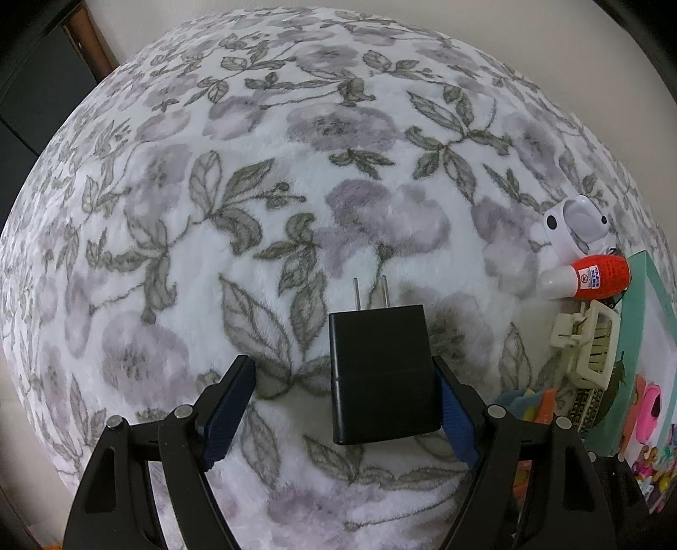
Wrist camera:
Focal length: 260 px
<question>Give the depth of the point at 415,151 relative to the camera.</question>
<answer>5.7 inches</answer>
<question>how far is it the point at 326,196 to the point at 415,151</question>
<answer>2.7 inches</answer>
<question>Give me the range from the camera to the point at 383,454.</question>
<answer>4.2 inches</answer>
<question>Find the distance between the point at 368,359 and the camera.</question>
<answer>3.7 inches</answer>
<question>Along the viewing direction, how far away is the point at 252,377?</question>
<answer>4.3 inches</answer>
